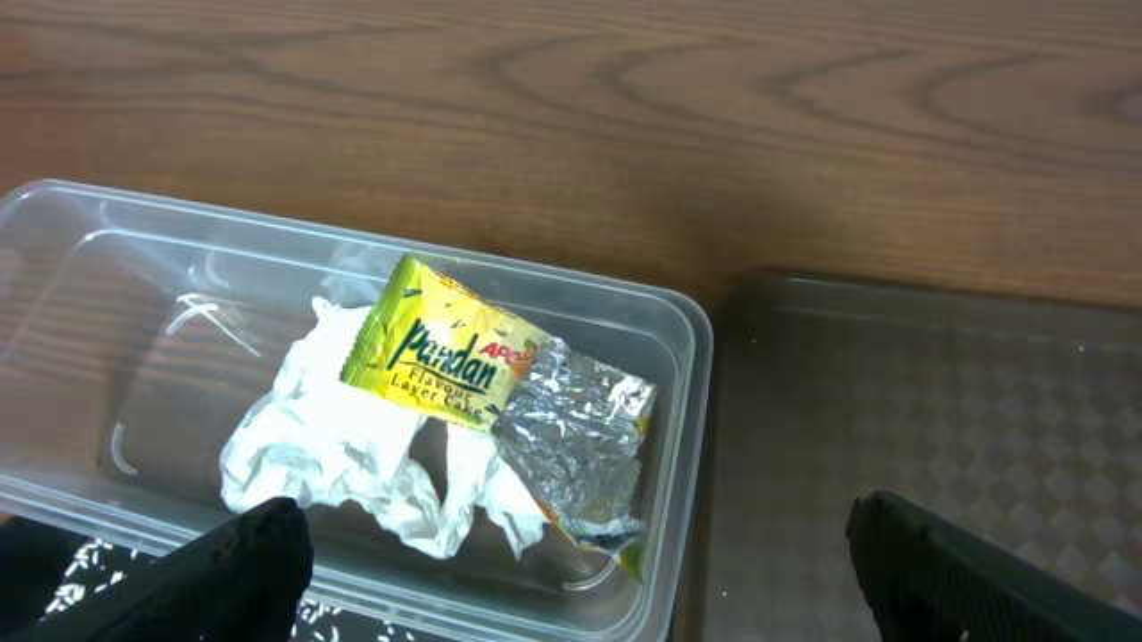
<question>How broad is the small yellow-green snack packet?
1. 0.043 meters 2. 0.097 meters 3. 0.065 meters 4. 0.146 meters</question>
<answer>3</answer>
<question>Give me the range from the camera to the small yellow-green snack packet.
1. 0.242 meters 2. 0.460 meters</question>
<answer>1</answer>
<question>The small yellow-green snack packet at (446, 353) is how far from the crumpled white paper napkin at (357, 468)?
1. 0.066 meters 2. 0.039 meters</question>
<answer>1</answer>
